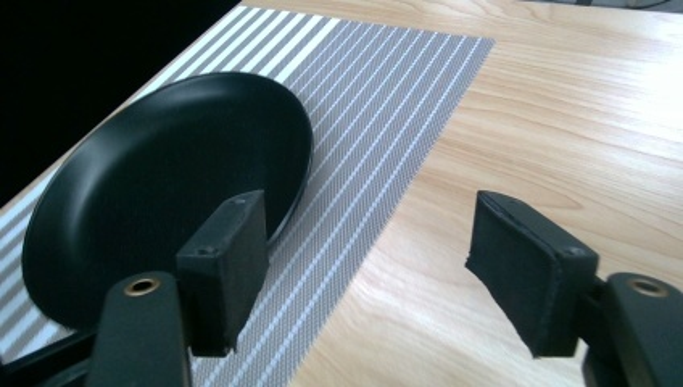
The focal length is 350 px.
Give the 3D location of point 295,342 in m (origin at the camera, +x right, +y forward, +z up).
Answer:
(-0.023, 0.182, -0.077)

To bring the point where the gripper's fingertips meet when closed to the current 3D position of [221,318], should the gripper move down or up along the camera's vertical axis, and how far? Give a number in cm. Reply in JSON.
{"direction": "down", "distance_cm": 1.7}

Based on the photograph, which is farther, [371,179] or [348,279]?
[371,179]

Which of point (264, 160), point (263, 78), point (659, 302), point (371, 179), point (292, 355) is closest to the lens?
point (659, 302)

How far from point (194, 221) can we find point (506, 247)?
0.21m

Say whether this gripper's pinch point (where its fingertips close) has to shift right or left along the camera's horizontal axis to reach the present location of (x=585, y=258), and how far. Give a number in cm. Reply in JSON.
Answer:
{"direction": "right", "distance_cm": 3.9}

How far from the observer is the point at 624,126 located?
0.20m

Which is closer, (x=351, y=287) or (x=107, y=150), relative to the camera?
(x=351, y=287)

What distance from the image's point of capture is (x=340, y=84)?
11.13 inches

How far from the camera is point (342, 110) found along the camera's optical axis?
0.874 feet

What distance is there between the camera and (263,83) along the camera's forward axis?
0.27 meters

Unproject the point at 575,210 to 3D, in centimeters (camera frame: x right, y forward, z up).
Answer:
(12.5, 18.3, -0.8)

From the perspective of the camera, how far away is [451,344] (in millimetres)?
165

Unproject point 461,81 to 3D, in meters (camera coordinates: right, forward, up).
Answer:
(0.088, 0.253, 0.082)

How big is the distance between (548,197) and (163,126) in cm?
28.7

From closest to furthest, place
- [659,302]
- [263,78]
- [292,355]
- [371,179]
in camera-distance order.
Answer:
[659,302]
[292,355]
[371,179]
[263,78]

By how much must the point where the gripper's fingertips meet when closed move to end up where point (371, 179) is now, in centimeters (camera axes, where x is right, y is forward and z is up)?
(1.1, 11.3, 1.8)

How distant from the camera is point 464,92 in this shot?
0.25 meters

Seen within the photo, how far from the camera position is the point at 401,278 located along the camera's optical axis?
0.19 m

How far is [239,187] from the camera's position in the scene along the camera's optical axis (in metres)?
0.24

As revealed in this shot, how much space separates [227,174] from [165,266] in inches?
2.92

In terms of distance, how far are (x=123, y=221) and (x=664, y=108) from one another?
1.170 feet

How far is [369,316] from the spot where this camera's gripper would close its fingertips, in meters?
0.09

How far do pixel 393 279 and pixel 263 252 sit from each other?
4.22 inches

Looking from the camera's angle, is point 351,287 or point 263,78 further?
point 263,78

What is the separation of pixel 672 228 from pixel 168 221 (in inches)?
11.44

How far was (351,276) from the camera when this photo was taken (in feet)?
0.64
